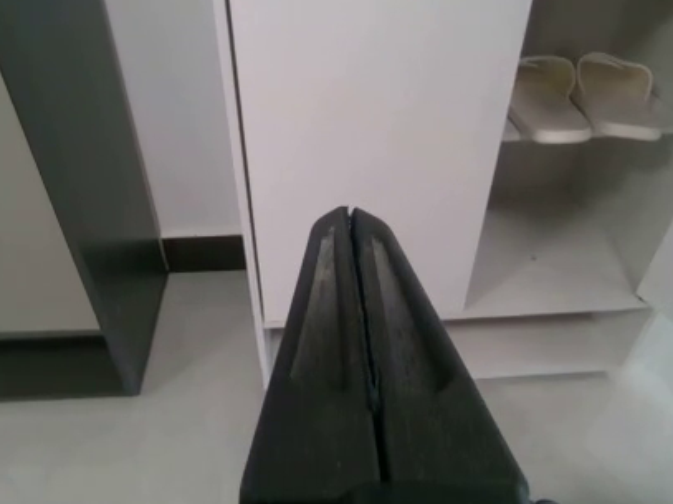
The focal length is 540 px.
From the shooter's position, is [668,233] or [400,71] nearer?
[400,71]

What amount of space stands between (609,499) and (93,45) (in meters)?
0.869

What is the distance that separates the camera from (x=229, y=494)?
70.6cm

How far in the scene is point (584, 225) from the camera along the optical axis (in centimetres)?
86.5

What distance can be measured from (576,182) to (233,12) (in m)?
0.660

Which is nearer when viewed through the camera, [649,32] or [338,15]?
[338,15]

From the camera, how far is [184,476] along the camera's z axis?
722mm

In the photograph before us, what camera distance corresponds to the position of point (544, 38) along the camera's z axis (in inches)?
31.30

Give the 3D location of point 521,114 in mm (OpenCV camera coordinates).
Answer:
(214, -160, 657)

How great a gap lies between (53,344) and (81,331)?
13.0 cm

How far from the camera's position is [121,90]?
0.779m

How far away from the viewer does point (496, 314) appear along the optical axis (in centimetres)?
75.0

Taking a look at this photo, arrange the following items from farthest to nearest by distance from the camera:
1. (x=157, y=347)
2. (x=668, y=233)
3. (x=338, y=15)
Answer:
(x=157, y=347) → (x=668, y=233) → (x=338, y=15)

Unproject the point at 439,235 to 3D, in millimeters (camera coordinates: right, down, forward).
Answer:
(117, -19, 650)

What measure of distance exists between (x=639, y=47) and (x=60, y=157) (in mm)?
732

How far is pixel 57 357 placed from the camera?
0.788 metres

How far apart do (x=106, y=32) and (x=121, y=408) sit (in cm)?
53.0

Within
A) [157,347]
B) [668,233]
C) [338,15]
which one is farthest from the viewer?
[157,347]

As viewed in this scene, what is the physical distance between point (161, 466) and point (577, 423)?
582 millimetres

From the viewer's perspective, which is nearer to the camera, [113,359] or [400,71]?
[400,71]

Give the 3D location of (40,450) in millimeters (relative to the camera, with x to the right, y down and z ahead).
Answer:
(-411, 275, 740)

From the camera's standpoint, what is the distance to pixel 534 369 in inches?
32.56

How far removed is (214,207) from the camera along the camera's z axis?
0.942 m
